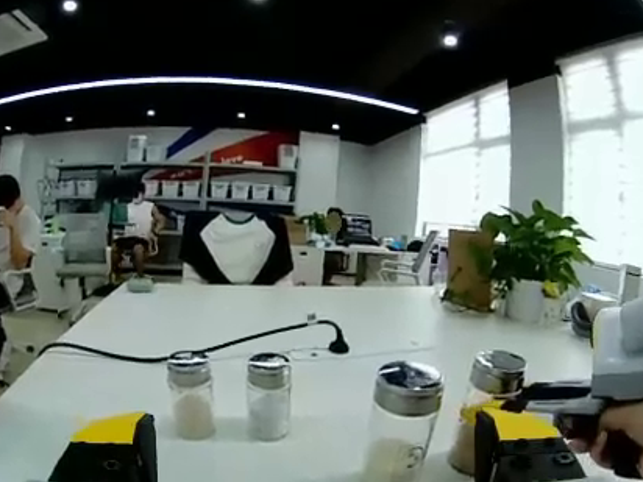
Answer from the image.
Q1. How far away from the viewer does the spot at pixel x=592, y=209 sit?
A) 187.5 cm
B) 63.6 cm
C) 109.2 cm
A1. A)

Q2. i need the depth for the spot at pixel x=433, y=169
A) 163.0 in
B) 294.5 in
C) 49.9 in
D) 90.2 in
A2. A)

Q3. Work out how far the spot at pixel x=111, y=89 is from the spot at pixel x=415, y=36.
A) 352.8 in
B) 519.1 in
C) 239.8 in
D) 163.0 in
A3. D)

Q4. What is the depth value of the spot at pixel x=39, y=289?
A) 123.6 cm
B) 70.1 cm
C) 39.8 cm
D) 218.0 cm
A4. D)

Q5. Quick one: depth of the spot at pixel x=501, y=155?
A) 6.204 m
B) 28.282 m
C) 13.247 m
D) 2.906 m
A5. D)

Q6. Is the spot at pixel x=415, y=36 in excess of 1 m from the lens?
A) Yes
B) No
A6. A)

